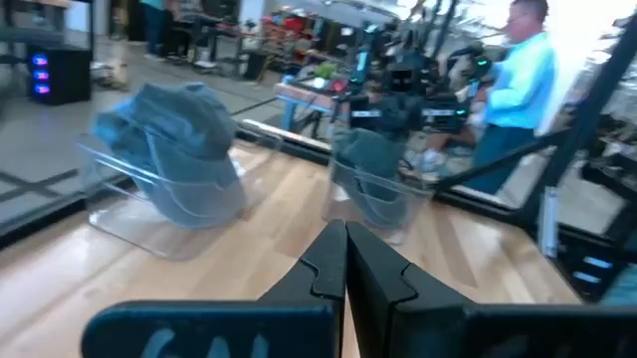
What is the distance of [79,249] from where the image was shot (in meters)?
0.344

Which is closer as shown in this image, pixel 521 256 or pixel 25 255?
pixel 25 255

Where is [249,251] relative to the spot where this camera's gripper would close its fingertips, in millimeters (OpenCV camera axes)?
(-101, 69, 302)

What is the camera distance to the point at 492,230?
65.3cm

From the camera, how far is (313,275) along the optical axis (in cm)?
6.8

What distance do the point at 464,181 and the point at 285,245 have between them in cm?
49.8

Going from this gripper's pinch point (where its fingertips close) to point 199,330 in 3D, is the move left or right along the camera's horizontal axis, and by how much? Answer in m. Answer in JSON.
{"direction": "left", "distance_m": 0.023}

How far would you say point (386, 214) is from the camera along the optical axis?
0.544 metres

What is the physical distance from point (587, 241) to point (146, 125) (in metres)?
0.915

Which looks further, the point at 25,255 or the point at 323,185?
the point at 323,185

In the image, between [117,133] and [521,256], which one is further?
[521,256]

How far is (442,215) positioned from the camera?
26.05 inches

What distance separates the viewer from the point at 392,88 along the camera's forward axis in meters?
0.586

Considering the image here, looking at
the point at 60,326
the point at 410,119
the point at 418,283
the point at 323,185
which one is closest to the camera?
the point at 418,283

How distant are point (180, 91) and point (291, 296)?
40.7cm

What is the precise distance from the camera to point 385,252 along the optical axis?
81 mm

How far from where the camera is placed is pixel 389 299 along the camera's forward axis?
0.197 feet

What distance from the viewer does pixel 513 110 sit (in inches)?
75.11

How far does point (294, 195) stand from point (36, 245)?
13.76 inches

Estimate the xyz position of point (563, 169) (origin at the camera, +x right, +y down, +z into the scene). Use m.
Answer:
(0.521, -0.027, 0.684)

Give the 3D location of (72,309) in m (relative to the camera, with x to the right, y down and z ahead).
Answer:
(-0.220, 0.113, 0.282)

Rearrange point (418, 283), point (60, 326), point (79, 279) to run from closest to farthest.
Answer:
1. point (418, 283)
2. point (60, 326)
3. point (79, 279)

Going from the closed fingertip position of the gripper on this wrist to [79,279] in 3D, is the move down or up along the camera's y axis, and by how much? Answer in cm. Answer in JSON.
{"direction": "down", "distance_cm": 7.6}

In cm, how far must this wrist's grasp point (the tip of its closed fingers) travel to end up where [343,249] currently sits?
2.8

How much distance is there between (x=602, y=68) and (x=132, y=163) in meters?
0.830

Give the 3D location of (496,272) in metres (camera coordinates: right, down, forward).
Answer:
(0.280, 0.146, 0.511)

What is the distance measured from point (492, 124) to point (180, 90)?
2.053m
